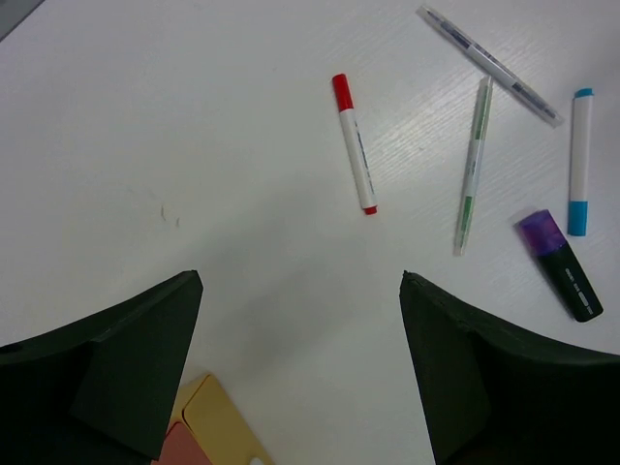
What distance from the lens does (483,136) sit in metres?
0.323

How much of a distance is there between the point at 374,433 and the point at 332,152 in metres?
0.272

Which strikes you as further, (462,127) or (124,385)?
(462,127)

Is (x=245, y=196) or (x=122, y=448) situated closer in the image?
(x=122, y=448)

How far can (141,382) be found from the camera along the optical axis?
0.331 ft

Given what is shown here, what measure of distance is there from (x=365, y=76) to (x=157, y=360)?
0.290 metres

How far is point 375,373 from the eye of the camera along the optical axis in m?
0.360

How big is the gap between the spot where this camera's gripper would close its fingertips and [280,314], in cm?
22.1

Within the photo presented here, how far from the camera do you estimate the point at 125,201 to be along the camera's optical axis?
358mm

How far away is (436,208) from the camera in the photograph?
33.5 cm

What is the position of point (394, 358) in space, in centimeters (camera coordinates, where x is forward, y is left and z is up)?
(35.6, -7.6, -11.9)

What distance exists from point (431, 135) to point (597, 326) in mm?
227

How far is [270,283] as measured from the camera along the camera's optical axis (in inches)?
14.08

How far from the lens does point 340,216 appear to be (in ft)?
1.128

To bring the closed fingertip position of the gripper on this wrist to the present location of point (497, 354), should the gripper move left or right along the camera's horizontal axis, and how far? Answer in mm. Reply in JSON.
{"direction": "right", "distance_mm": 42}

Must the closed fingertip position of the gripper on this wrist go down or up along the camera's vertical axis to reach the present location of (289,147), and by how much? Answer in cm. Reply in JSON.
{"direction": "up", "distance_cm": 9.4}

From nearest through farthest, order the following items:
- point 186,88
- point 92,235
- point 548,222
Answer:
point 548,222 < point 186,88 < point 92,235

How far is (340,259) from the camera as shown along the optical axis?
0.349 metres

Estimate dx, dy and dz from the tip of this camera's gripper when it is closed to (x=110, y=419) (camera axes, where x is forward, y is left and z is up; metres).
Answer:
(-0.063, 0.040, -0.024)

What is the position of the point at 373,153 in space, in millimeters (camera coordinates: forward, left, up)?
(334, -53, 70)

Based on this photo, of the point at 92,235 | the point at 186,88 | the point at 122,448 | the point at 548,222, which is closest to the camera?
the point at 122,448

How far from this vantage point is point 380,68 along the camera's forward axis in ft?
1.060

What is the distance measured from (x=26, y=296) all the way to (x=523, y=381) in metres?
0.457

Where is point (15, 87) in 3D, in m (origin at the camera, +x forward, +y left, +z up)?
(0.349, 0.277, 0.134)

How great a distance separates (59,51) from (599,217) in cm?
50.1

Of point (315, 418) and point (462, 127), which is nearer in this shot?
point (462, 127)

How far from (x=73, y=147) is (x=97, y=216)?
0.068 metres
